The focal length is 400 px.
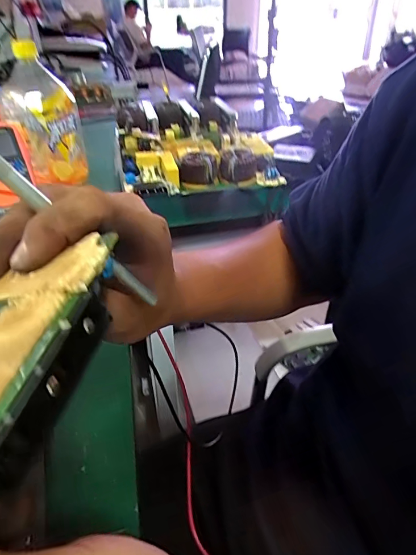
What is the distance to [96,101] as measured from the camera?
4.267 feet

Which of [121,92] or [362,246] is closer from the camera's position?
[362,246]

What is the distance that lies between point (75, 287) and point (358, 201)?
0.22m

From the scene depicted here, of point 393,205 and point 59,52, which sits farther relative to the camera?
point 59,52

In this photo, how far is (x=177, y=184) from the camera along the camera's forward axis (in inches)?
19.53

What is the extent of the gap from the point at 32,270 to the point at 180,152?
0.40m

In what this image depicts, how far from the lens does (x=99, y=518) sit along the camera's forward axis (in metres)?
0.22

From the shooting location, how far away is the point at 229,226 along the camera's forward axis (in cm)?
57.1

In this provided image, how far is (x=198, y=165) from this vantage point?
49.4 centimetres

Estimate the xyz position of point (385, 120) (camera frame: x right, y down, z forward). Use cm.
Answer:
(11.2, -9.9, 25.1)

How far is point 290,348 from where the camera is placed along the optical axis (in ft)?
1.90

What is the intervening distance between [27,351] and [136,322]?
3.56 inches

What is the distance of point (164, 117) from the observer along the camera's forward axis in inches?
26.71

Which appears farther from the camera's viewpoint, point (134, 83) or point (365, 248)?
point (134, 83)

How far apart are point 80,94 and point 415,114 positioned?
131.5 cm

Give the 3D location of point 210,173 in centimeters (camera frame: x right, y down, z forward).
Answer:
(0.3, -13.2, 50.6)

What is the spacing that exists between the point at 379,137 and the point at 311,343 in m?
0.37

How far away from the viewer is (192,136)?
26.68 inches

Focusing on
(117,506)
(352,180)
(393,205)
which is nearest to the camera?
(117,506)

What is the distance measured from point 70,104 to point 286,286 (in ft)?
1.37

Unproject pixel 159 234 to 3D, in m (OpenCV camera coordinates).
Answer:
(-0.024, -0.021, 0.199)

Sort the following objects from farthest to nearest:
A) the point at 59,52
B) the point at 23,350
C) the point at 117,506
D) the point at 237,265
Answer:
the point at 59,52
the point at 237,265
the point at 117,506
the point at 23,350

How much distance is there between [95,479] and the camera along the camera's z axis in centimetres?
23.3
